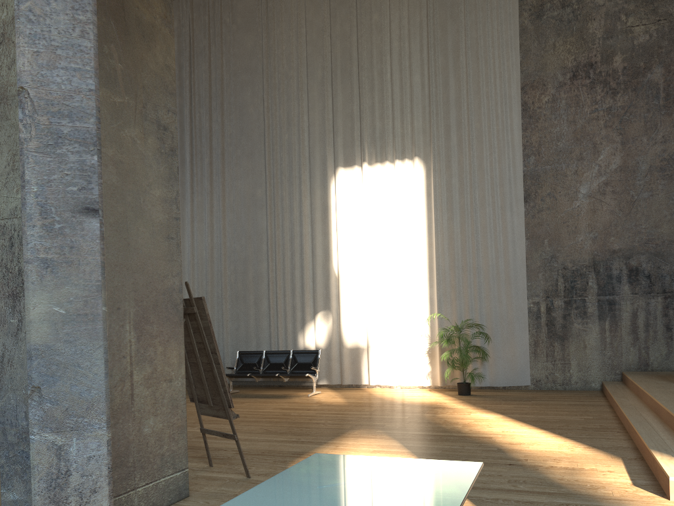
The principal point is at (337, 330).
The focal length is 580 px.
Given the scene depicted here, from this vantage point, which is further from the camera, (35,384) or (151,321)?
(151,321)

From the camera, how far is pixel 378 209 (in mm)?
11324

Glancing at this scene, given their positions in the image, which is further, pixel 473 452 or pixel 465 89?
pixel 465 89

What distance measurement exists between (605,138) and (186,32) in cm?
908

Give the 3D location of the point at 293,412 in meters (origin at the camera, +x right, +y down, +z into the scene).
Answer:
(-0.64, 1.21, 8.61)

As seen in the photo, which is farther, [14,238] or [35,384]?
[14,238]

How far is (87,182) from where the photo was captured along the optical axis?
2.57 metres

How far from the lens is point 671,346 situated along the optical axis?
31.9 feet

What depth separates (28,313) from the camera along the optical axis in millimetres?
2480

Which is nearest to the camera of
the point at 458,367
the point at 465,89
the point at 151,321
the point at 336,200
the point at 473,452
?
the point at 151,321

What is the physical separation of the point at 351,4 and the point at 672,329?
852 cm

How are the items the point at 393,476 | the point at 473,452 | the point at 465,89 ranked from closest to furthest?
the point at 393,476 → the point at 473,452 → the point at 465,89

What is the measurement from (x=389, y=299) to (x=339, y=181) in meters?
2.58

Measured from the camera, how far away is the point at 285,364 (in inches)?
442

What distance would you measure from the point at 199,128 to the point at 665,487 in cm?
1160

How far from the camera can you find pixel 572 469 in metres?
4.87

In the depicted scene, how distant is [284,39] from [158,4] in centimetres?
863

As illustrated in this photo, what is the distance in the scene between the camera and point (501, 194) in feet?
34.4

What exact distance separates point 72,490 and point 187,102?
12.0 meters

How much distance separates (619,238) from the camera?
997cm

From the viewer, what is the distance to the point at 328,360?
11.8 m

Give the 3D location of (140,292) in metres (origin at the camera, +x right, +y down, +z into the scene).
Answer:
(-1.34, -0.26, 3.96)

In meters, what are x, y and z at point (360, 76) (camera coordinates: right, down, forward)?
(0.46, -5.00, 11.36)
